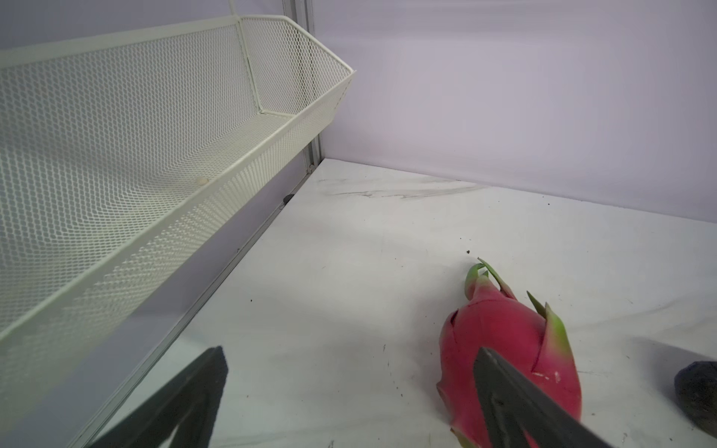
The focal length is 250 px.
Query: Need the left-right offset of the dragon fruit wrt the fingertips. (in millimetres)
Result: 98 millimetres to the right
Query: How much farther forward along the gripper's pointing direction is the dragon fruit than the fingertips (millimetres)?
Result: around 64 millimetres
